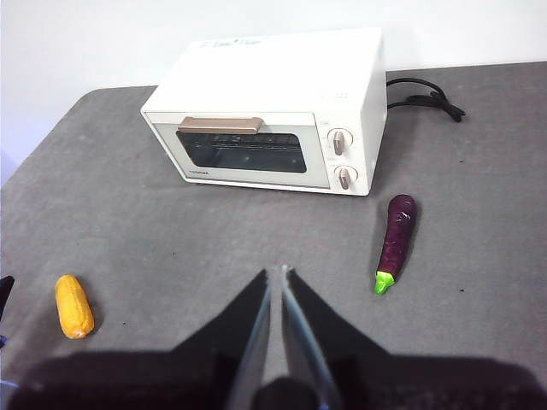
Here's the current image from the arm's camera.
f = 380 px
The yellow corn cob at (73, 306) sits 0.608 meters from the camera.
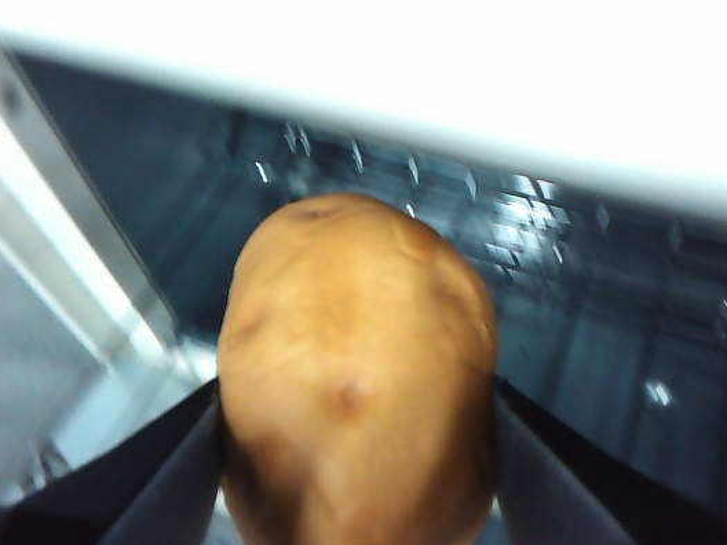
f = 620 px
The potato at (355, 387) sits 0.098 meters from the camera.
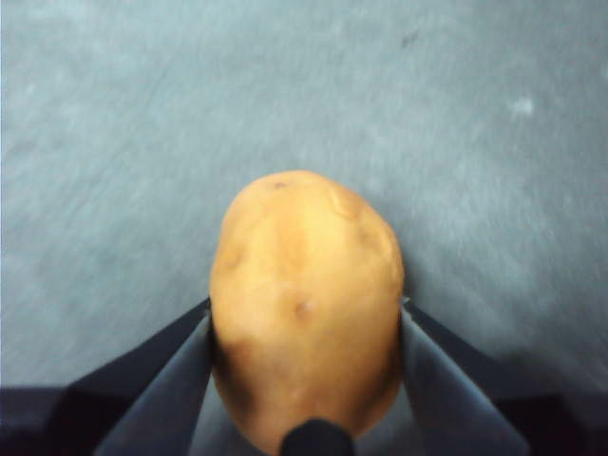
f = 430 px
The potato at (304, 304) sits 0.099 meters from the camera.
